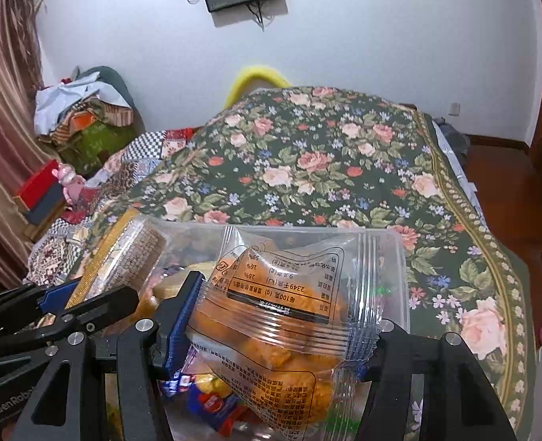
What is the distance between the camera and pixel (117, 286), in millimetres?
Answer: 115 mm.
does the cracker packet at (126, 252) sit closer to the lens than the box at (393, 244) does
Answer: Yes.
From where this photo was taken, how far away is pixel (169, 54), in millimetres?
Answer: 1148 mm.
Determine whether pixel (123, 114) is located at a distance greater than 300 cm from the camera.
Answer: No.
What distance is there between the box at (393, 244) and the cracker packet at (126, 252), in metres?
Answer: 0.170 m.
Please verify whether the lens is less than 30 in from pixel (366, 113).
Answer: Yes.
